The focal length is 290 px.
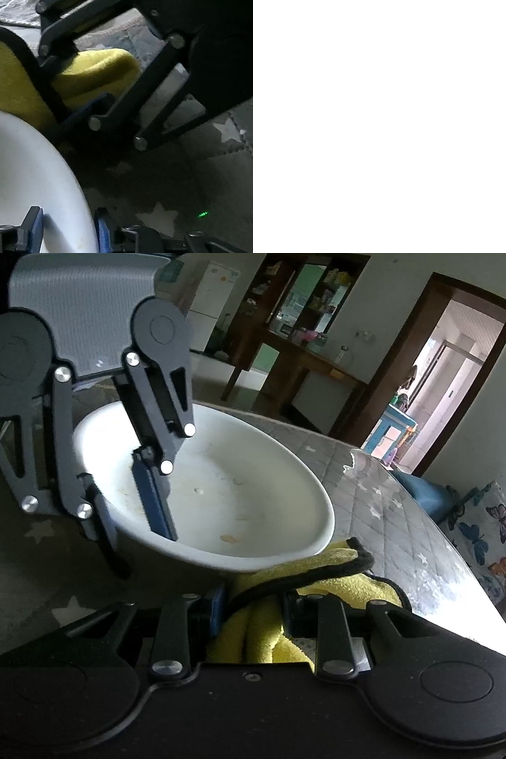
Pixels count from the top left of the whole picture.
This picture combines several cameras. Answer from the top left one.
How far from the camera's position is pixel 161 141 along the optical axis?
0.153 m

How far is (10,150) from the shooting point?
0.533 ft

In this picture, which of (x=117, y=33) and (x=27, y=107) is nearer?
(x=27, y=107)

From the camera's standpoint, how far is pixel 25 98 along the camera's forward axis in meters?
0.165

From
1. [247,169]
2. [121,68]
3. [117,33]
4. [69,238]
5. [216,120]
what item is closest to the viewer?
[69,238]

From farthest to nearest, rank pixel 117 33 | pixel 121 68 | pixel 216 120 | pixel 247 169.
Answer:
pixel 117 33 > pixel 216 120 > pixel 247 169 > pixel 121 68

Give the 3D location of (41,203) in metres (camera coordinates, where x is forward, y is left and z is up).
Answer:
(0.148, 0.045, -0.041)

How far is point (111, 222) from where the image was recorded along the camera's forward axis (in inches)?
4.91

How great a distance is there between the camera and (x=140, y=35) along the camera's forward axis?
286mm

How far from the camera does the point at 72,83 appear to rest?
0.174m

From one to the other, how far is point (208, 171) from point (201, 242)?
11.1cm

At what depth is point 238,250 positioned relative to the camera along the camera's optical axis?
0.087 m

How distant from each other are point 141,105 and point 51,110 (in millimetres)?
54

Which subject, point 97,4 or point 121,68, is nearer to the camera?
point 97,4

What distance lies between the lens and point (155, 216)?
0.180 metres

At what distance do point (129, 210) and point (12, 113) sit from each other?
96 mm

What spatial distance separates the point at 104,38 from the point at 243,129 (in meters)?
0.159

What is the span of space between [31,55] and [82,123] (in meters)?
0.050

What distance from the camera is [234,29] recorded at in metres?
0.136

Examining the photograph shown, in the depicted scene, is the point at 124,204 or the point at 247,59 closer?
the point at 247,59

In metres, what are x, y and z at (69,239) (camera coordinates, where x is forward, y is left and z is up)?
(0.128, 0.026, -0.053)

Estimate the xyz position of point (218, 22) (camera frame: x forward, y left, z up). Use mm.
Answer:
(138, -48, 52)

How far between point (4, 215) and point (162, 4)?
154mm
